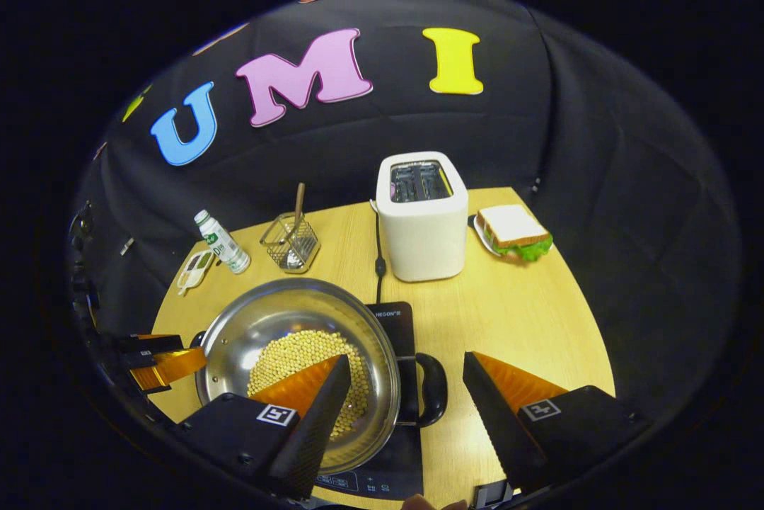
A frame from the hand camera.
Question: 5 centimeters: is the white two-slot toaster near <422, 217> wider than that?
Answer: yes

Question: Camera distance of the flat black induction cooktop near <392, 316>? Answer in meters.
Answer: I'd estimate 0.294 meters.

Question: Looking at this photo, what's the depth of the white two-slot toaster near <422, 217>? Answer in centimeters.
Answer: Somewhere near 26.5 centimeters.

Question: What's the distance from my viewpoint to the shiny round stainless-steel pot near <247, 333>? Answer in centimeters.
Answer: The depth is 24.0 centimeters.

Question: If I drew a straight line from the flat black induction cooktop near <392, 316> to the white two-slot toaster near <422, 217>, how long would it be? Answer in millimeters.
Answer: My estimate is 150 millimeters.

